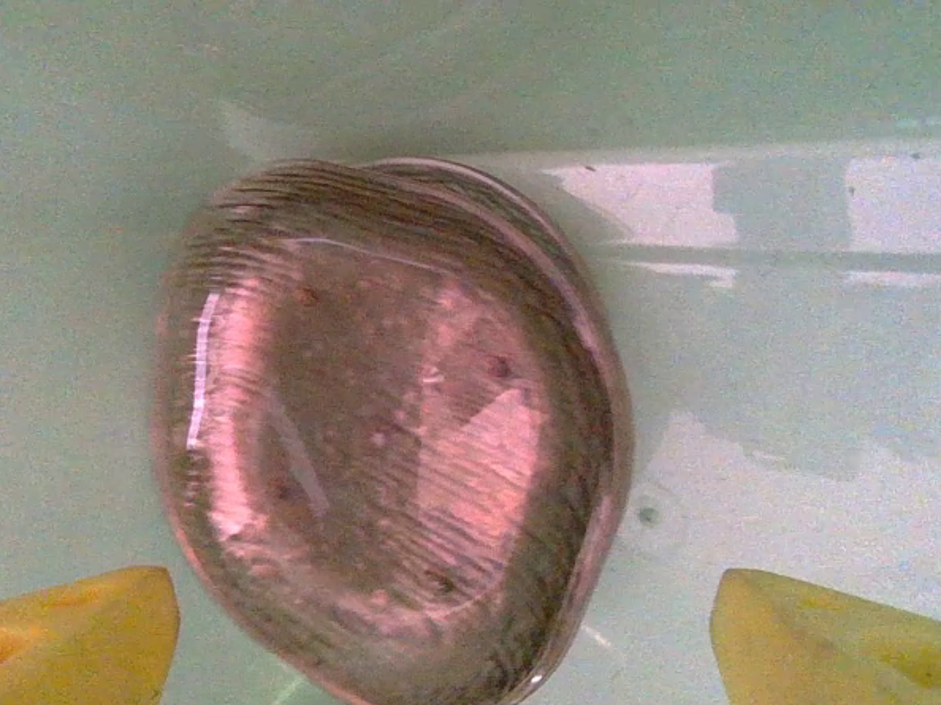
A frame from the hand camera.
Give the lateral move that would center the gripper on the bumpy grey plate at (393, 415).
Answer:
left 1.4 cm
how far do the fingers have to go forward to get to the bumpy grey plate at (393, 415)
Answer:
7.6 cm
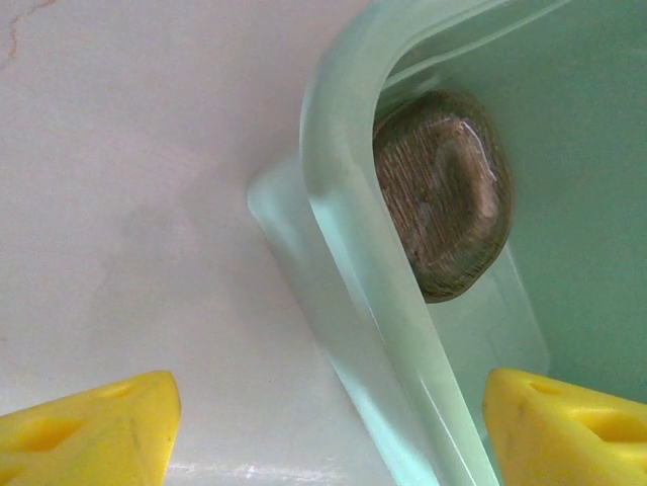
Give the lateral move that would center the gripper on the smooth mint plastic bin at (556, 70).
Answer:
right 15.1 cm
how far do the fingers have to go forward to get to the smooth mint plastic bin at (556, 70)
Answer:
21.7 cm
